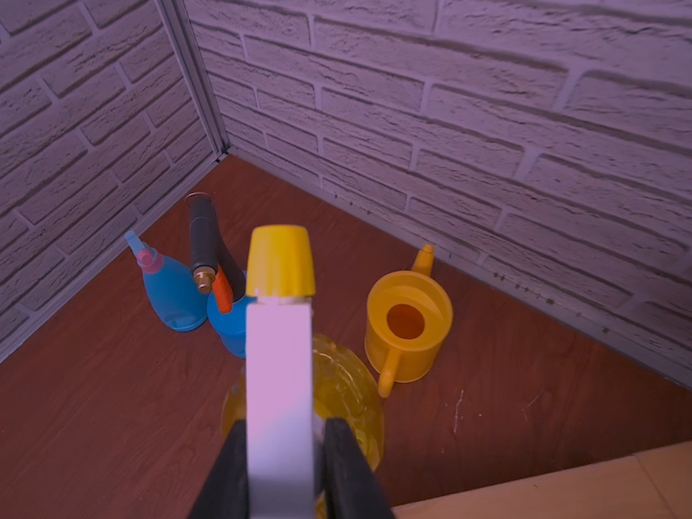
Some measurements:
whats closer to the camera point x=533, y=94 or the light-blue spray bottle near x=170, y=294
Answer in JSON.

{"result": "point x=533, y=94"}

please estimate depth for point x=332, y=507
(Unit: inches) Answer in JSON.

{"result_in": 3.0}

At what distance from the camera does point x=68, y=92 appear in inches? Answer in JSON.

{"result_in": 19.0}

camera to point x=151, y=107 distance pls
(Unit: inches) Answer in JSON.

{"result_in": 24.4}

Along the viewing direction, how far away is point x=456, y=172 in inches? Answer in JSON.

{"result_in": 20.2}

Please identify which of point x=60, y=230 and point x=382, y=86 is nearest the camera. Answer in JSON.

{"result": "point x=382, y=86"}

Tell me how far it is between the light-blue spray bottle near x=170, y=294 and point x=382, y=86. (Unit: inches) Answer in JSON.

{"result_in": 15.9}

